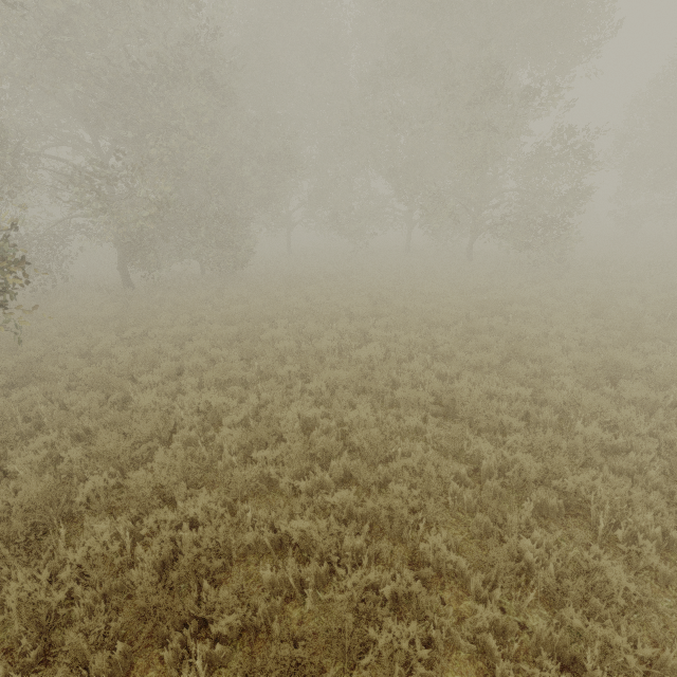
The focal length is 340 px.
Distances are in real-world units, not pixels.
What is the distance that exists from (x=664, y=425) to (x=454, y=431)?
12.2ft

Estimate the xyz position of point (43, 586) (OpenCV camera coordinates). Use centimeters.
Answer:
(-318, 268, 365)

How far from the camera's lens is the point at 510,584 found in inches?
142

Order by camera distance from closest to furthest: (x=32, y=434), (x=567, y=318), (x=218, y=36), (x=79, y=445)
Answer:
(x=79, y=445)
(x=32, y=434)
(x=567, y=318)
(x=218, y=36)

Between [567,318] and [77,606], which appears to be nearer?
[77,606]

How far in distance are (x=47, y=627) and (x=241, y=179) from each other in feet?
61.2

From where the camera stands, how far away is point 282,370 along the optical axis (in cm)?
800

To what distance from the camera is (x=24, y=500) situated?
14.6 feet

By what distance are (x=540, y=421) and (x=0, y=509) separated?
27.8 ft

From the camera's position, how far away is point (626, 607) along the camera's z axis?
3482 mm

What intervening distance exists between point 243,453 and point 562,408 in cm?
625

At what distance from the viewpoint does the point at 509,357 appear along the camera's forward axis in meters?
8.59

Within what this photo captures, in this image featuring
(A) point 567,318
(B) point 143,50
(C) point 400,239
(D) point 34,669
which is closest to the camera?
(D) point 34,669

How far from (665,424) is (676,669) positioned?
424 cm

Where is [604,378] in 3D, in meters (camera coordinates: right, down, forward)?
(5.99, 0.89, 7.62)

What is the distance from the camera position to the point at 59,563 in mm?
4117

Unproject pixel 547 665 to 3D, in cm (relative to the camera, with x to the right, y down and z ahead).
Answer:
(183, 287, 297)

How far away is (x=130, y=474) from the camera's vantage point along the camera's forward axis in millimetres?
5090

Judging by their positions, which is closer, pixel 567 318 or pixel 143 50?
pixel 567 318

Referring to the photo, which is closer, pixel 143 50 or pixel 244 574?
pixel 244 574

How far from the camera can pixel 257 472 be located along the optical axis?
5266mm

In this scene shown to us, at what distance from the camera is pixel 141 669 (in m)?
3.27

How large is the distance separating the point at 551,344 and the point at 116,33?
17.7 m
